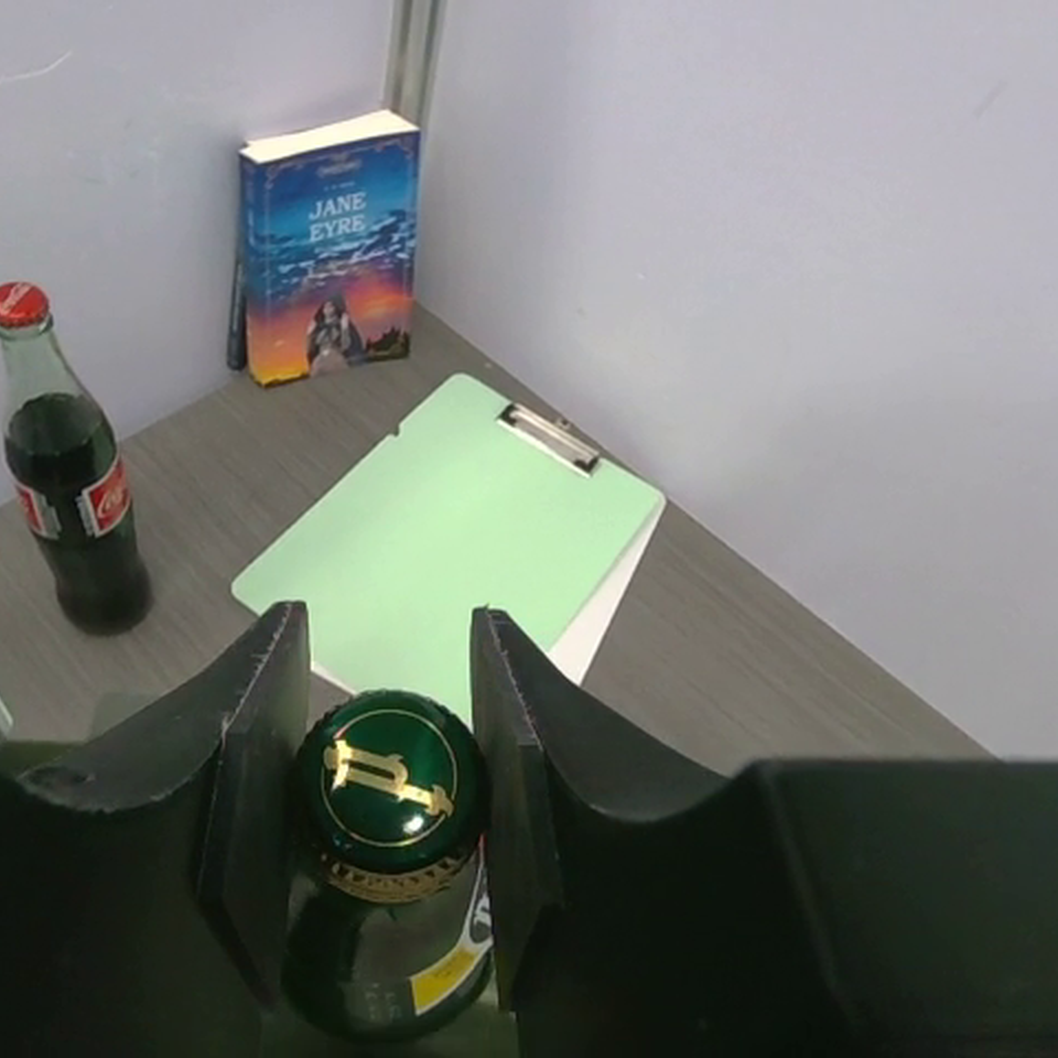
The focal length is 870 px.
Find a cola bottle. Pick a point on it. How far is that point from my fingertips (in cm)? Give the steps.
Where the fingertips would meet: at (390, 632), depth ≈ 14.9 cm
Cola bottle: at (62, 452), depth ≈ 46.4 cm
Forward = object depth - fingertip depth = 46.4 - 14.9 = 31.5 cm
Right of the fingertips ≈ -18.3 cm
Down from the fingertips ≈ -5.8 cm
Total distance = sqrt(forward^2 + right^2 + down^2) = sqrt(31.5^2 + (-18.3)^2 + (-5.8)^2) = 36.9 cm
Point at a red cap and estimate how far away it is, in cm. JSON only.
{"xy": [18, 303], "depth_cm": 40.3}
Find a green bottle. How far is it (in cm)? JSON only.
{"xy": [391, 915], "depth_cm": 12.0}
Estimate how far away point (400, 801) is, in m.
0.112
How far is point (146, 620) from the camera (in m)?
0.626
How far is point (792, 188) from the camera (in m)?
0.539
